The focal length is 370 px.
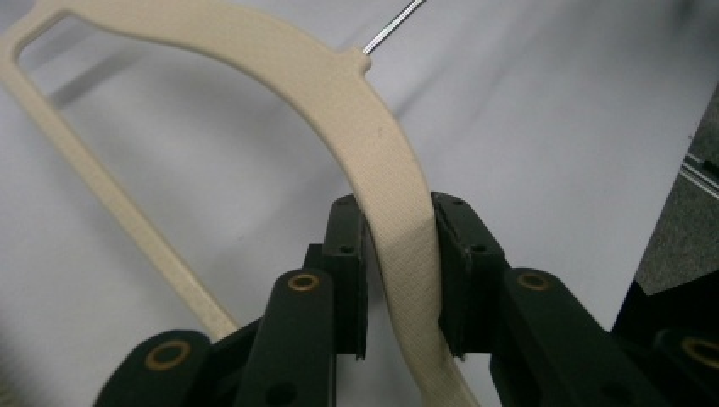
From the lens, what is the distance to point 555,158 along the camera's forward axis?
0.138 m

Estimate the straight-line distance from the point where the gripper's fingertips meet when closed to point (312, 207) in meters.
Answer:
0.026

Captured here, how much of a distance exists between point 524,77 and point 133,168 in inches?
5.84

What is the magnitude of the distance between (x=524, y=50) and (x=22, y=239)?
189mm

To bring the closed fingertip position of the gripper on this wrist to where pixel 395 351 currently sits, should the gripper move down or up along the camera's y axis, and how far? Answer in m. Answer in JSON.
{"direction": "down", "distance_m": 0.035}

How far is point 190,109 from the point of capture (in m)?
0.124

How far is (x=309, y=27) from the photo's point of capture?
0.143 metres

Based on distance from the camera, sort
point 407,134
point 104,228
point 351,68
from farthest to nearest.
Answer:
point 407,134
point 104,228
point 351,68

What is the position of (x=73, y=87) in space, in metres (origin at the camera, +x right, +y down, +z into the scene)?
(-0.095, -0.039, 0.121)

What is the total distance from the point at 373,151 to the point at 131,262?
3.02 inches

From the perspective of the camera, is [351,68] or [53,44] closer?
[351,68]

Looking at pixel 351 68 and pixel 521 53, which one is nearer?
pixel 351 68

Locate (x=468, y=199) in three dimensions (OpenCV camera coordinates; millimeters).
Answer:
(37, -2, 127)

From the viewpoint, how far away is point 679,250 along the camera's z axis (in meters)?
1.039

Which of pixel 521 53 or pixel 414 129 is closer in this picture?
pixel 414 129

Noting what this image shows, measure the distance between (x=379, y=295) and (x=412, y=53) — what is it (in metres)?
0.099

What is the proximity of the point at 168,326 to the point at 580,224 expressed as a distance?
13.5cm

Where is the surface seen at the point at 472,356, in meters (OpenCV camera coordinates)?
(0.029, 0.039, 0.094)

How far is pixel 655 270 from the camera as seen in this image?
1008 millimetres

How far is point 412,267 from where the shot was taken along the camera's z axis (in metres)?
0.086

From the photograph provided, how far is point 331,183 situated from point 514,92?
84 mm

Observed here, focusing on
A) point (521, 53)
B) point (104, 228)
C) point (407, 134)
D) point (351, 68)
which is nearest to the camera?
point (351, 68)

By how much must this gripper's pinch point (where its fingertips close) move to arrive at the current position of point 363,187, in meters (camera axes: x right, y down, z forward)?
(-0.009, -0.011, -0.030)

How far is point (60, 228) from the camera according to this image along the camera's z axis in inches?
4.12

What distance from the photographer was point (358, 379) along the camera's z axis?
0.335ft

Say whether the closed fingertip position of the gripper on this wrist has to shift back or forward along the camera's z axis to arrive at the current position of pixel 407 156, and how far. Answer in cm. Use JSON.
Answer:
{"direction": "back", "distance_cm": 2.9}

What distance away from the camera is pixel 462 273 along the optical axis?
7.3 centimetres
